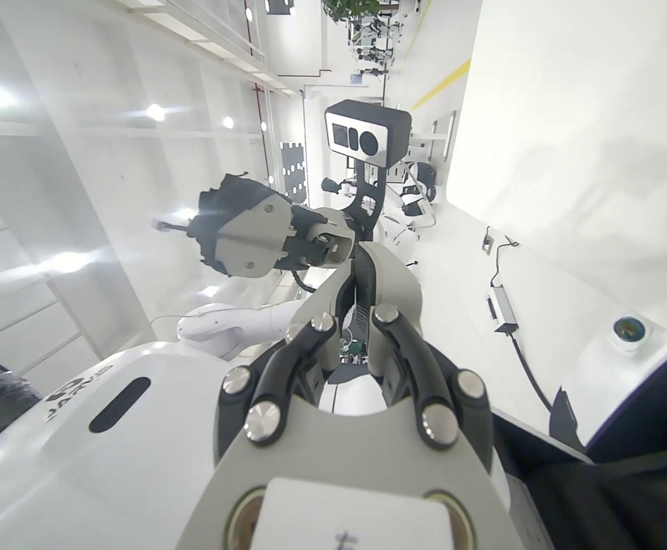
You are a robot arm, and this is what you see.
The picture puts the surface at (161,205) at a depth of 442.4 cm.
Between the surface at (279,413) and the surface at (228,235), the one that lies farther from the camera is the surface at (228,235).
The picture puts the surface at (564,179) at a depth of 27.2 cm.
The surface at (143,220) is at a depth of 414.0 cm.
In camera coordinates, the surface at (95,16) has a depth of 344.3 cm.
